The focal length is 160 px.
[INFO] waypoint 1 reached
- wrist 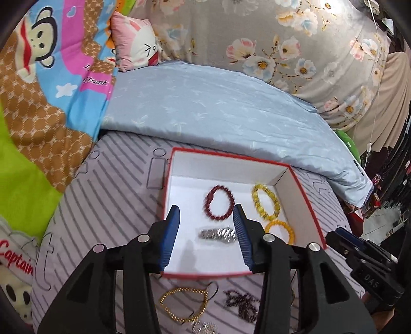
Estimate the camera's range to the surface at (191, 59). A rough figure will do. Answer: 0.86 meters
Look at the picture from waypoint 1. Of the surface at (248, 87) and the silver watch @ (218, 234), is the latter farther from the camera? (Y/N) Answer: N
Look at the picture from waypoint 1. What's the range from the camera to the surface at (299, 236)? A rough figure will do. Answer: 0.22 meters
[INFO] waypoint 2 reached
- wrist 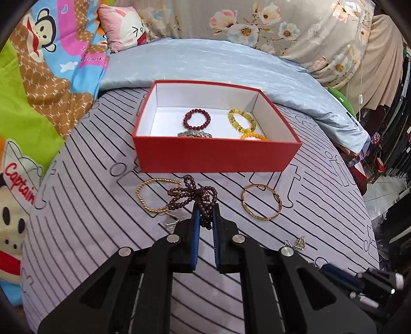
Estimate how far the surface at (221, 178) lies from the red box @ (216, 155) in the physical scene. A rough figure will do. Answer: 0.04 meters
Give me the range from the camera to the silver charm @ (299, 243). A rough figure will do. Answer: 0.17 meters
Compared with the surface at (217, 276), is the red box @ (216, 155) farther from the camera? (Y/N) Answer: Y
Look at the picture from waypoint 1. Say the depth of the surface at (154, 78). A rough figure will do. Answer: 0.55 meters
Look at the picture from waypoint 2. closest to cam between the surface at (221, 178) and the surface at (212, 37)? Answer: The surface at (221, 178)
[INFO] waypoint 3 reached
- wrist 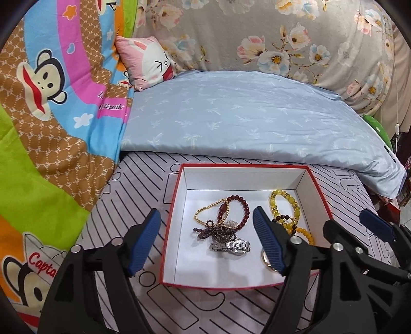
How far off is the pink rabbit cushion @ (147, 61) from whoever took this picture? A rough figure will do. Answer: 0.64 meters
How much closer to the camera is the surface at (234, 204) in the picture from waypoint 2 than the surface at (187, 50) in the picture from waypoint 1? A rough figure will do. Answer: 0.60 meters
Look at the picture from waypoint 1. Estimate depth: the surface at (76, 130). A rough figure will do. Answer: 0.26 meters
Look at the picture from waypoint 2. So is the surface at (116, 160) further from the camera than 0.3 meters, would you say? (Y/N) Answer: N
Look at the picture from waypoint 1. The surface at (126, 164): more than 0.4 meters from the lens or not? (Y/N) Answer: N
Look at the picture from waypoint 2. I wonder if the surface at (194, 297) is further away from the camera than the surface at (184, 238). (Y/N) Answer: Y
